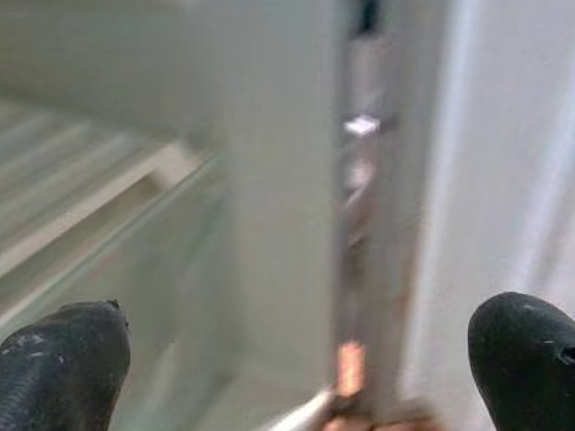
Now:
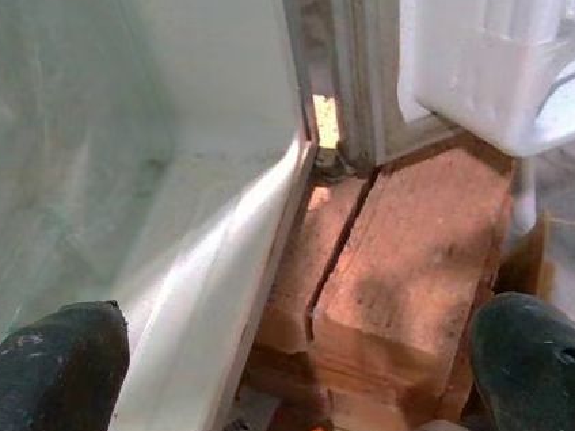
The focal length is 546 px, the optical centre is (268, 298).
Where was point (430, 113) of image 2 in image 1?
[423, 396]
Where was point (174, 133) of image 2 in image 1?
[238, 358]
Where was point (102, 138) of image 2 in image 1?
[192, 360]
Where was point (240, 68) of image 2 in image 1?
[298, 334]
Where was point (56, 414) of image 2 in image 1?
on the gripper
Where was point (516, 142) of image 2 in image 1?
out of view
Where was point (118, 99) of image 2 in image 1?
[210, 335]
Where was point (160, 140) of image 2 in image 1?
[228, 361]
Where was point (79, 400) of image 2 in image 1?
on the gripper
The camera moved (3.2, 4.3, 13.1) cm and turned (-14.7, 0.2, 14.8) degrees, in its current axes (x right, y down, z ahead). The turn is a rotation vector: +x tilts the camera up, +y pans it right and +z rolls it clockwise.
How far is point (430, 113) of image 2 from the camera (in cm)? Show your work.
Match in image 1: (423, 396)
Lens distortion: small
With the camera's turn undone = (423, 396) rotated by (14.7, -0.2, -14.8) degrees = (422, 214)
Shift in y = 214 - 113 = 101 px
Pixels from centre = 214 - 298 = -84 px
Depth = (focal length * move down - pixels from centre * move ahead) / shift = (546 * 4.3 - (-84) * 13.1) / 101 = (2347.8 - (-1100.4)) / 101 = 3448.2 / 101 = 34.1 cm
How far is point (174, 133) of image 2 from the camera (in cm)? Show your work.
Match in image 1: (238, 358)
Lens distortion: small
With the camera's turn undone = (238, 358) rotated by (14.7, -0.2, -14.8) degrees = (234, 225)
Shift in y = 225 - 133 = 92 px
Pixels from centre = 225 - 298 = -73 px
Depth = (focal length * move down - pixels from centre * move ahead) / shift = (546 * 4.3 - (-73) * 13.1) / 92 = (2347.8 - (-956.3)) / 92 = 3304.1 / 92 = 35.9 cm
